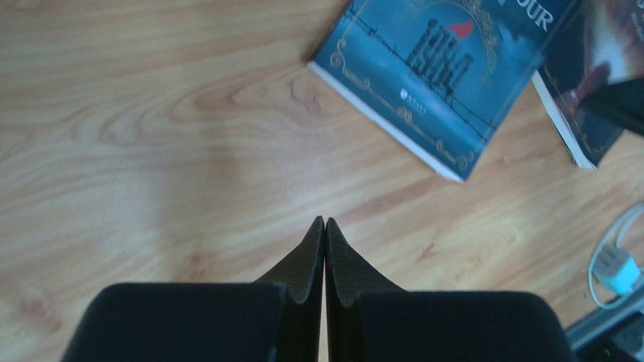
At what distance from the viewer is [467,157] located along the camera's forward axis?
9.75 inches

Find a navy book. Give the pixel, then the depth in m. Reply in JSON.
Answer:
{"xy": [446, 76], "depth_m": 0.232}

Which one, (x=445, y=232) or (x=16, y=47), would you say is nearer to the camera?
(x=16, y=47)

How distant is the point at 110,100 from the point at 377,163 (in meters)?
0.180

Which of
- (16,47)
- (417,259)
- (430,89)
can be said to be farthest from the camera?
(417,259)

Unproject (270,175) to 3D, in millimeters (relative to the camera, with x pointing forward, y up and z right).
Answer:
(227, 6, -39)

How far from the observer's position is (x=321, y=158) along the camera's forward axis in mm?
237

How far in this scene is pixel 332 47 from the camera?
0.673 ft

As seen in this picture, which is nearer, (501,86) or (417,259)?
(501,86)

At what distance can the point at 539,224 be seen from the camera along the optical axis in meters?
0.349

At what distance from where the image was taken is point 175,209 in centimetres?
20.8

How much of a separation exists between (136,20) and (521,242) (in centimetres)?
38.6

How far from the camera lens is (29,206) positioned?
0.590ft

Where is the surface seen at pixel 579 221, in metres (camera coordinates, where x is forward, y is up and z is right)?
(0.375, -0.043, 0.293)

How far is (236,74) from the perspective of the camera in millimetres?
204

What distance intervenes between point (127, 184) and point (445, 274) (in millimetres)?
276

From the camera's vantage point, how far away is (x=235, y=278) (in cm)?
23.5

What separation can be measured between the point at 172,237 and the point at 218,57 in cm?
11.8
